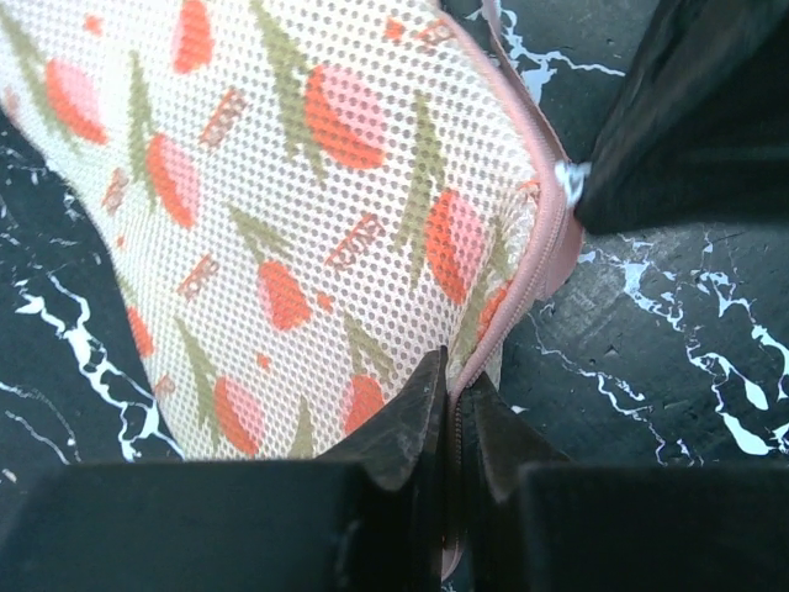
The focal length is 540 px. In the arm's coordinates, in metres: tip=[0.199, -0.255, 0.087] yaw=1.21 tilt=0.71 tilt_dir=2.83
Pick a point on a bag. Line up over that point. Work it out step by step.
Bag: pixel (302, 153)
Spot straight below the gripper: (466, 317)
Error right in the image ≈ -0.044 m
Error up in the image ≈ 0.059 m
Image right, in the arm's axes = (cos(yaw), sin(yaw)) = (cos(1.21), sin(1.21)) = (0.353, 0.936)
Image up, in the arm's axes = (-sin(yaw), cos(yaw)) = (-0.936, 0.353)
Move = error right × image right + error up × image up = -0.044 × (0.353, 0.936) + 0.059 × (-0.936, 0.353) = (-0.071, -0.020) m
Goal = tip + move = (0.199, -0.255) + (-0.071, -0.020) = (0.128, -0.275) m
Distance to move = √((-0.071)² + (-0.020)²) = 0.074 m
Lined up already (within 0.02 m)? 0.074 ≥ 0.02, so no
